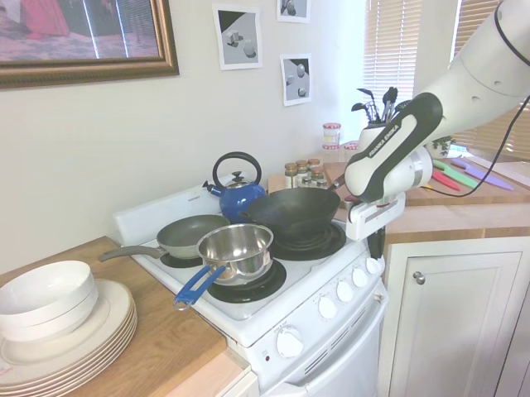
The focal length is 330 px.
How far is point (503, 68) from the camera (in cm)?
40.3
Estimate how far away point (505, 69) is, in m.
0.402
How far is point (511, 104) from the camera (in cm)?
44.3
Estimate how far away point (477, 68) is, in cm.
42.5
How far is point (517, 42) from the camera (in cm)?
38.0
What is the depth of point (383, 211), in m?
0.794
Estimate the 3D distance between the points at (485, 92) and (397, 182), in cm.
21.9
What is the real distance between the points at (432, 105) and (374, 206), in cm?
32.8
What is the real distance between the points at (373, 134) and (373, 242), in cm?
28.1
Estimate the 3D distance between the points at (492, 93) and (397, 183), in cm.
22.3
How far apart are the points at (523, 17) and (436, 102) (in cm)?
13.0
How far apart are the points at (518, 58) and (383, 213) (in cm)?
45.1
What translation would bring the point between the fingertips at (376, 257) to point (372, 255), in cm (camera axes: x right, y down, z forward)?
-1.2, -0.7, -0.3
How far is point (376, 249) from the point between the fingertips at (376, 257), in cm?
3.9
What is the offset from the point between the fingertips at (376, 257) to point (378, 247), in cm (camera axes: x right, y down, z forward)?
-0.2, -3.0, -2.5
